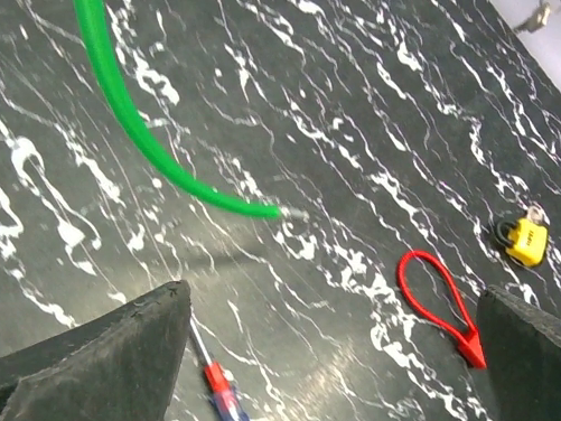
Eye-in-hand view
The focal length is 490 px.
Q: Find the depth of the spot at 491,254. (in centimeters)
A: Around 54.6 centimeters
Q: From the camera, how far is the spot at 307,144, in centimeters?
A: Around 50.5 centimeters
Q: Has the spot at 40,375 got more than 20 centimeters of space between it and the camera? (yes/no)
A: No
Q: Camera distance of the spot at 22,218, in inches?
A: Around 15.2 inches
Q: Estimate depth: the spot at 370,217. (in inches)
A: Around 19.7 inches
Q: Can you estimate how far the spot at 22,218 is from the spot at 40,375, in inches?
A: Around 13.5 inches
